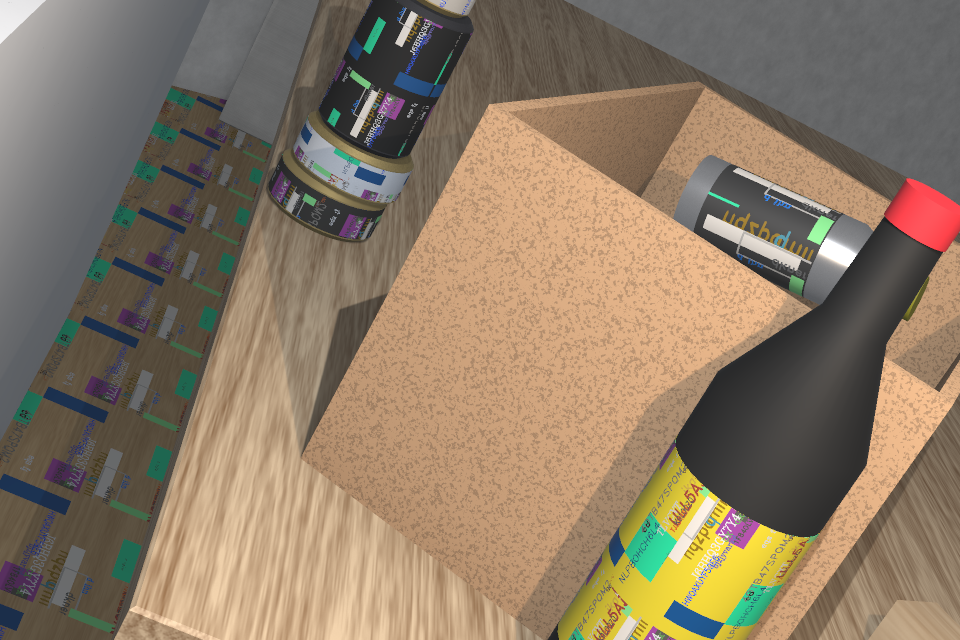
(1) Say the depth of the can at column 393, row 75. In centimetres, please. Leave out the unit.
Solution: 109.3
(2) Say the depth of pixel column 435, row 117. In centimetres, please. Leave out the unit.
Solution: 155.4
(3) Say the depth of the bottle at column 764, row 454. In centimetres, please. Leave out the unit.
Solution: 66.2
(4) Say the depth of pixel column 158, row 229. In centimetres, please. Leave out the unit.
Solution: 319.8
(5) Say the depth of pixel column 530, row 351. In centimetres, please. Leave out the unit.
Solution: 78.3
(6) Say the depth of pixel column 636, row 402. In centimetres, please. Leave out the unit.
Solution: 76.5
